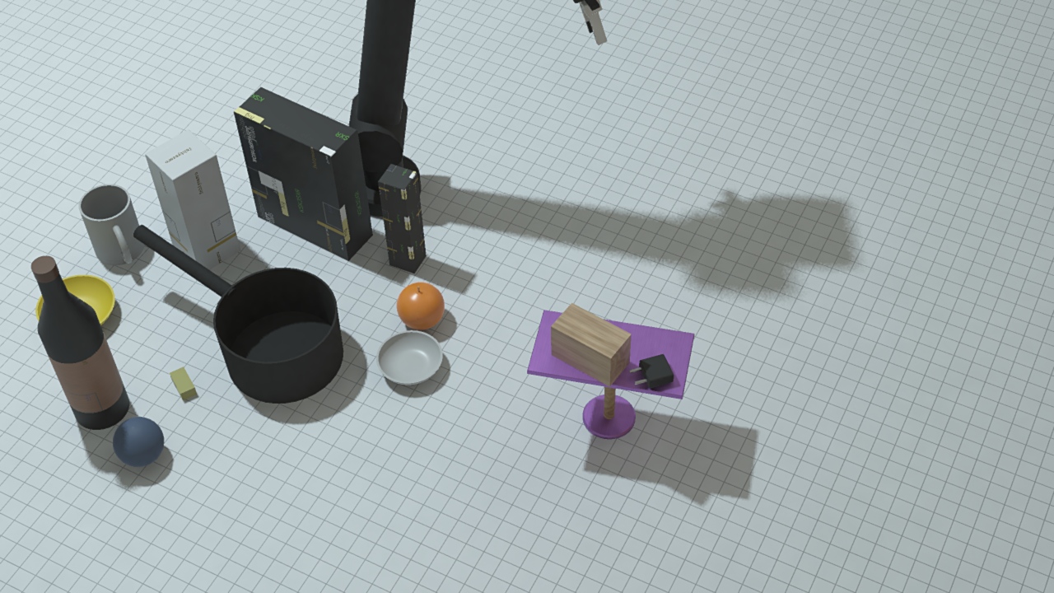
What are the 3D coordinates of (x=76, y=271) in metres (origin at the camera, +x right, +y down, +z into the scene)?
(-0.673, -0.038, 2.209)

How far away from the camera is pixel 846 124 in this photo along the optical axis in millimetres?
2378

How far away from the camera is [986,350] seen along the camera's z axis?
208.1 centimetres

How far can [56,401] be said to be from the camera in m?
2.056

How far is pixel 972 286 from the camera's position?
215.7cm

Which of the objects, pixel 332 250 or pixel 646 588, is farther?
pixel 332 250

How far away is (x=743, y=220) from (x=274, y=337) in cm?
72.4

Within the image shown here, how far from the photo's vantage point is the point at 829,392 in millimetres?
2040

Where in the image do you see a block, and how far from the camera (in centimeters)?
(183, 383), 205.1 centimeters

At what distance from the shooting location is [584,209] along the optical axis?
7.447ft

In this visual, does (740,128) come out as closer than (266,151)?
No

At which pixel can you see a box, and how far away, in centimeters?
(305, 172), 210.8 centimeters

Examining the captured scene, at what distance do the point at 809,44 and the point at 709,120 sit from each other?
0.845 feet

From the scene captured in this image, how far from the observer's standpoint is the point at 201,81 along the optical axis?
2.474 meters

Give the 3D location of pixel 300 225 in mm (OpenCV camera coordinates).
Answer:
(-339, -107, 2216)

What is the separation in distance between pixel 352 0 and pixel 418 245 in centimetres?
63.8

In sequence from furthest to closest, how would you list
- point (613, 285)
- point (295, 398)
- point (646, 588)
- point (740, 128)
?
1. point (740, 128)
2. point (613, 285)
3. point (295, 398)
4. point (646, 588)

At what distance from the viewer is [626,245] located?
2.222 m

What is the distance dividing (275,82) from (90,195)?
0.417m
